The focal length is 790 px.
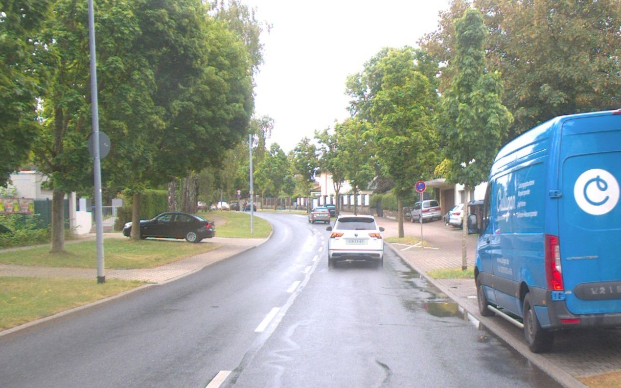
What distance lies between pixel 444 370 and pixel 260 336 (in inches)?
128

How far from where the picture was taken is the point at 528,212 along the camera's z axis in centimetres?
932

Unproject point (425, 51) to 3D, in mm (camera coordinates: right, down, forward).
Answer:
(5357, -6312, 36677)

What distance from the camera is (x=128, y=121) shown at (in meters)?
25.4

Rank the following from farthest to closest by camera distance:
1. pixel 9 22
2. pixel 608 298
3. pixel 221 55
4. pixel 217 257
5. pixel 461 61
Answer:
1. pixel 221 55
2. pixel 217 257
3. pixel 461 61
4. pixel 9 22
5. pixel 608 298

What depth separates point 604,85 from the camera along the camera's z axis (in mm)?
31131

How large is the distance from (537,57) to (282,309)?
20.6 meters

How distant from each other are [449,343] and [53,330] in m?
5.64

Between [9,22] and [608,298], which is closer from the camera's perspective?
[608,298]

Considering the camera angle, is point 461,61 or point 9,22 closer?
point 9,22

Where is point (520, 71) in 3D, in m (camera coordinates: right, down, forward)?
(8.52, -4.71, 31.66)

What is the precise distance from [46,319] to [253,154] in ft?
137

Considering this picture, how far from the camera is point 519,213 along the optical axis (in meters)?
9.78

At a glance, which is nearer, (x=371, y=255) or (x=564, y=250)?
(x=564, y=250)

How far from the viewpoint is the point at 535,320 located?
918 centimetres

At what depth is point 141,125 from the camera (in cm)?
2496

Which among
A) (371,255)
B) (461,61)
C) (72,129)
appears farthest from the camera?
(72,129)

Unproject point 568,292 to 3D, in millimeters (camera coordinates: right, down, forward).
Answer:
(2701, 989, 8106)

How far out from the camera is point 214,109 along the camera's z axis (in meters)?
33.0

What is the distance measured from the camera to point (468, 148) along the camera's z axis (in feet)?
71.0

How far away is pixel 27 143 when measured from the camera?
1668 cm

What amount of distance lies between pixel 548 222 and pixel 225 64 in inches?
1044

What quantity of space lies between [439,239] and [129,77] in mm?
21632
